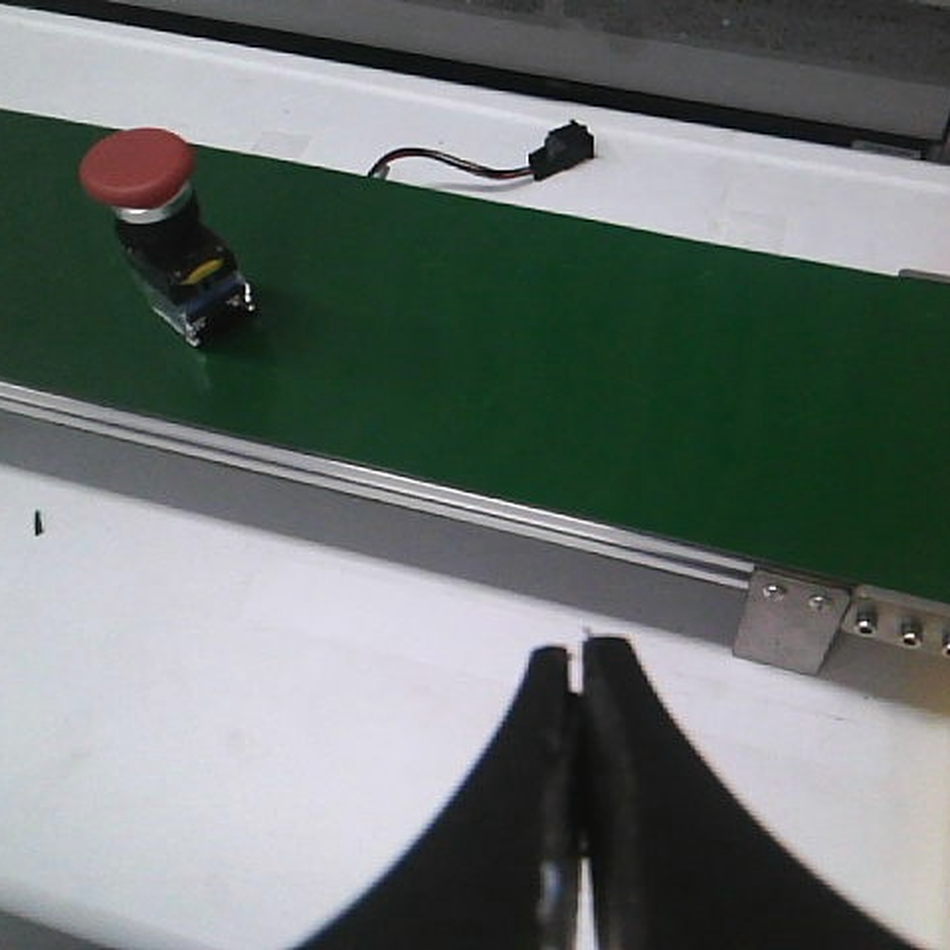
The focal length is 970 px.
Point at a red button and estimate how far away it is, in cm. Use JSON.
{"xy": [153, 198], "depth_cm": 33.7}
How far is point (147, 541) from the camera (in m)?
0.421
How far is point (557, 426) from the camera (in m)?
0.366
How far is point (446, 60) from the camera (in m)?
0.607
